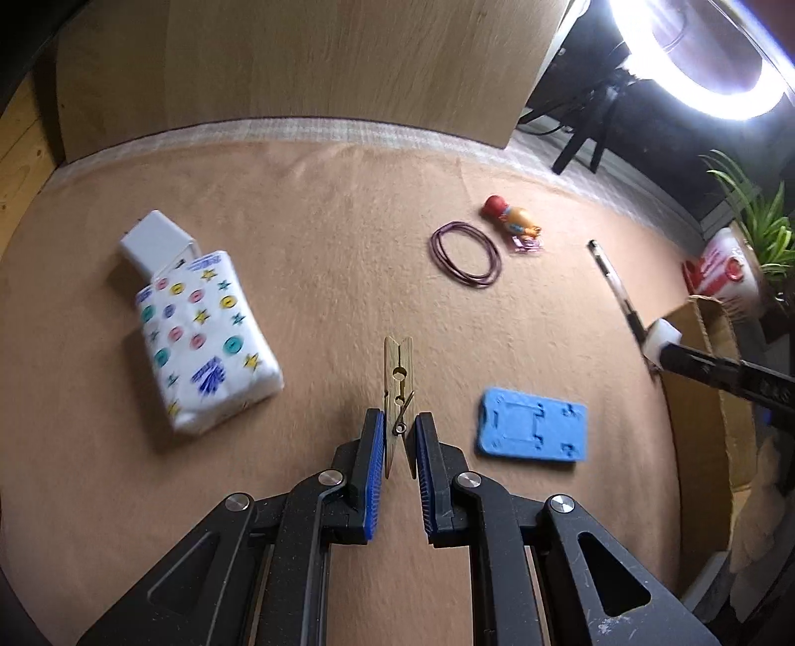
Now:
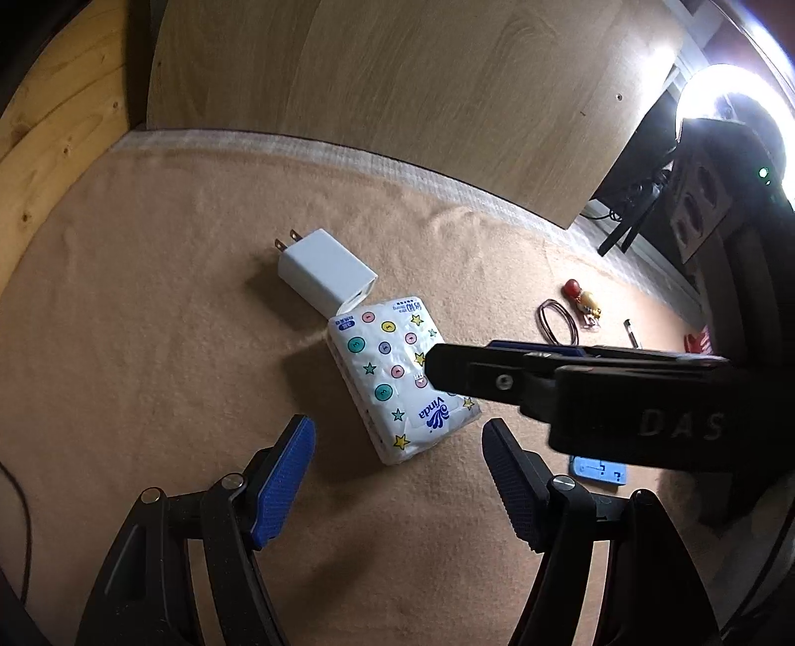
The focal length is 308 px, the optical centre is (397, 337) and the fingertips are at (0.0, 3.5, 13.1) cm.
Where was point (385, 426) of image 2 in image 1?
[163, 393]
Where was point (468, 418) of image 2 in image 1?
[258, 380]
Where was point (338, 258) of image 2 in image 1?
[162, 232]
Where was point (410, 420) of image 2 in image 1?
[182, 385]
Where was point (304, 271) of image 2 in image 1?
[131, 253]
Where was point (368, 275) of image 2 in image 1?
[184, 240]
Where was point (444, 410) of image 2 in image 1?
[221, 371]
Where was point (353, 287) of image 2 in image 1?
[168, 257]
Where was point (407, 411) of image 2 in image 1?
[180, 375]
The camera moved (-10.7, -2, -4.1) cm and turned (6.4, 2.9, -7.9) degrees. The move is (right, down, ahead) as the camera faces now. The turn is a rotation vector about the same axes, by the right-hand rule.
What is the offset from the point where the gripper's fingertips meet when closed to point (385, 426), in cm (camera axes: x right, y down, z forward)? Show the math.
Match in image 1: (163, 393)
Lens distortion: too large to triangulate
Depth by eye ≈ 13.8 cm
Right of the camera = (x - centre x) * depth / focal length = (385 - 397) * 13.8 / 308 = -0.5 cm
Down from the camera = (y - centre y) * depth / focal length = (426 - 337) * 13.8 / 308 = 4.0 cm
From the fingertips = (right, down, depth) - fingertips = (-0.5, 4.0, 13.8) - (0.0, 3.5, 13.1) = (-0.5, 0.5, 0.7) cm
Between the fingers? maybe
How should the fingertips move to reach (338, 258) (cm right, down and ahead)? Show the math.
Match in image 1: (162, 232)
Lens distortion: too large to triangulate
Depth by eye ≈ 17.9 cm
Right of the camera ≈ -3.5 cm
Down from the camera ≈ -4.8 cm
From the fingertips = (right, down, depth) - fingertips = (-3.5, -4.8, 17.9) - (0.0, 3.5, 13.1) = (-3.5, -8.3, 4.8) cm
Between the fingers? no
